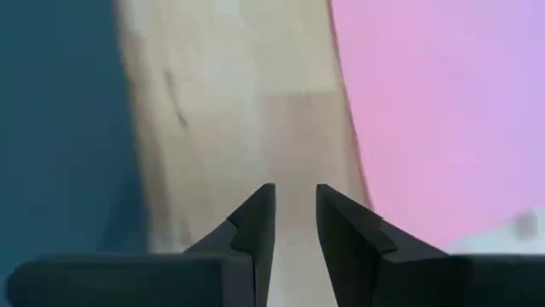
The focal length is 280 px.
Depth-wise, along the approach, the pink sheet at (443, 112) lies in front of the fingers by 5.8 cm.
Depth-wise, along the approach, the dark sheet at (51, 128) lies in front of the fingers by 0.9 cm.
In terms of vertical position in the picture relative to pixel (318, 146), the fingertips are further down.
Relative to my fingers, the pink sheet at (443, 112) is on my right.
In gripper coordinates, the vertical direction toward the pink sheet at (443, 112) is up.
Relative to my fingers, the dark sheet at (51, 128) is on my left.
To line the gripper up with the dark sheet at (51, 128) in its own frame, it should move 9.7 cm to the left and 2.7 cm up.
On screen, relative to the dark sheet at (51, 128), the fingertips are lower.
